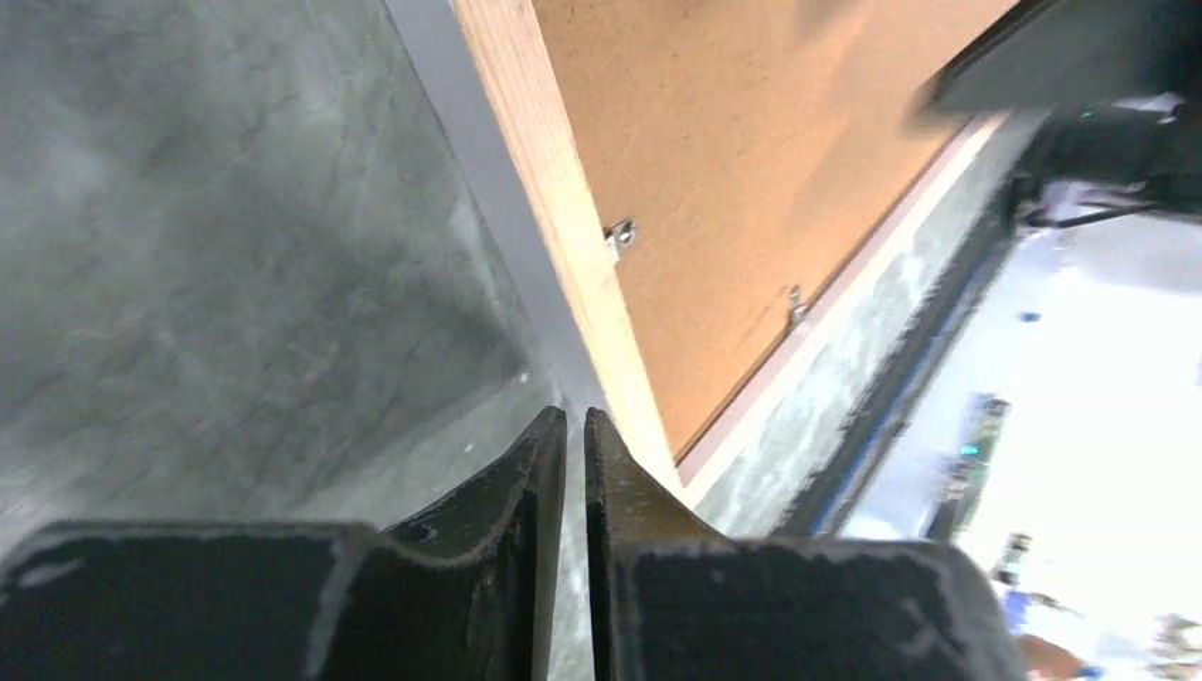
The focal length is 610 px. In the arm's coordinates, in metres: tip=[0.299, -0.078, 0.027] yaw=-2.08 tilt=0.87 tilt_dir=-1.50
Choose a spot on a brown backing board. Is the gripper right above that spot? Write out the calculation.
Brown backing board: pixel (740, 100)
Going straight down, the gripper lands at: (519, 384)
Error right in the picture ≈ 0.079 m
Error up in the picture ≈ 0.067 m
Picture right, in the arm's axes = (cos(yaw), sin(yaw)) = (cos(-2.08), sin(-2.08)) = (-0.487, -0.873)
Picture up, in the arm's axes = (-sin(yaw), cos(yaw)) = (0.873, -0.487)
Move = error right × picture right + error up × picture up = 0.079 × (-0.487, -0.873) + 0.067 × (0.873, -0.487) = (0.020, -0.102) m
New position = tip + move = (0.299, -0.078) + (0.020, -0.102) = (0.319, -0.180) m
Length of the move = √(0.020² + (-0.102)²) = 0.104 m
Lined up (within 0.02 m)? 0.104 ≥ 0.02, so no
